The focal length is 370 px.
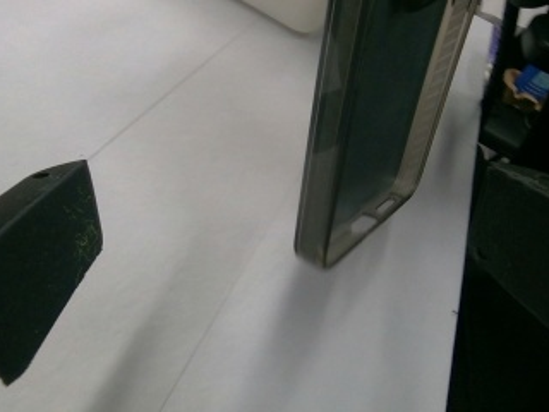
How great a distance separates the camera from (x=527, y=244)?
0.08 meters

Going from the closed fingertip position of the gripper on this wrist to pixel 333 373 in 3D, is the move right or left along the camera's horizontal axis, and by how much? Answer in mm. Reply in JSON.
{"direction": "right", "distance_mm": 24}

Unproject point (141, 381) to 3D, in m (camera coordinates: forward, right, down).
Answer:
(0.134, -0.049, 0.064)

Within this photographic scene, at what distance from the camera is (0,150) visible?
16.6cm

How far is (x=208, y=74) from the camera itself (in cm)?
24.1

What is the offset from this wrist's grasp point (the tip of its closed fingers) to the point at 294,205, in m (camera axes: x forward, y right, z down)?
(0.094, 0.010, 0.004)

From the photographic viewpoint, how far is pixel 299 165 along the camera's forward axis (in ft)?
0.72

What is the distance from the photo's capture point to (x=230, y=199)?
7.50 inches

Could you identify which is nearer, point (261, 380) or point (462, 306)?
point (261, 380)

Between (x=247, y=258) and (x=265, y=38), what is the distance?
0.620ft

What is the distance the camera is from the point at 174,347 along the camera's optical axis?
0.471 feet

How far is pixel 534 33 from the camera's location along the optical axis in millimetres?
302

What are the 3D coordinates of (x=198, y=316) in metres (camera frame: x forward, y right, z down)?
(0.153, -0.032, 0.046)

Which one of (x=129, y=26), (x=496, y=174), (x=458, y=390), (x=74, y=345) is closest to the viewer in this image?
(x=496, y=174)

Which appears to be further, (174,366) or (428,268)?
(428,268)

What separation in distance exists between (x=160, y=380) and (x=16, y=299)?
0.295 ft

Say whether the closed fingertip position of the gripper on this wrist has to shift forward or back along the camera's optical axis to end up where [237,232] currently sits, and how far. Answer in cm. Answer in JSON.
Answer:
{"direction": "forward", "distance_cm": 7.3}

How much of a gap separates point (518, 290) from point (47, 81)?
0.23m

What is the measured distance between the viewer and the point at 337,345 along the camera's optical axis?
0.17 m

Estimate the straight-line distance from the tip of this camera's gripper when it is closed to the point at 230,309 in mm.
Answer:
73

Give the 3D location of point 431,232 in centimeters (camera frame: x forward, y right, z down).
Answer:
(22.5, 9.3, 1.6)

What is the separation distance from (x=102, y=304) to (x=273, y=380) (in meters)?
0.07

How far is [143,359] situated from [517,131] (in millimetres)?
785

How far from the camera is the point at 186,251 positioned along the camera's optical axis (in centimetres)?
16.7

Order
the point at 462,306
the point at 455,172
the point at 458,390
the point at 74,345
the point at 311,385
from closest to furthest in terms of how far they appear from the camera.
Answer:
the point at 74,345 → the point at 311,385 → the point at 458,390 → the point at 462,306 → the point at 455,172

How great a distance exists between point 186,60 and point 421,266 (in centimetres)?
19.2

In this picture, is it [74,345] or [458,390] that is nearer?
[74,345]
